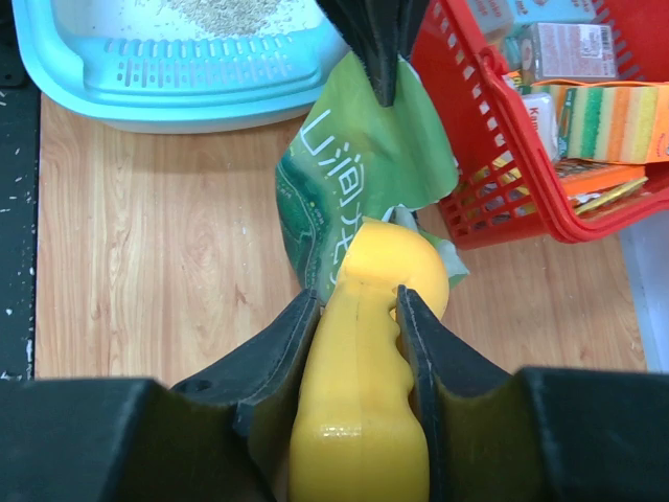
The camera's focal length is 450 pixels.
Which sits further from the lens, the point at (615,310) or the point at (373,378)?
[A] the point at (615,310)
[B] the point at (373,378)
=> A
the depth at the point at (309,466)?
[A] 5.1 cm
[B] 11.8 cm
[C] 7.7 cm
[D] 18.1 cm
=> C
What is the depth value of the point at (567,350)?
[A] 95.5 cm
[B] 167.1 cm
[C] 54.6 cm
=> C
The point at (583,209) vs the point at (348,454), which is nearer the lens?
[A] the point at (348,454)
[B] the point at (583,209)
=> A
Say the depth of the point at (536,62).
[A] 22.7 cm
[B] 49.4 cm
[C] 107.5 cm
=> B
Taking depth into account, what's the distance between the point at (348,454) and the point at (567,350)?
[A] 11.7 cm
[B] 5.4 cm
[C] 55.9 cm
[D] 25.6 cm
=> C
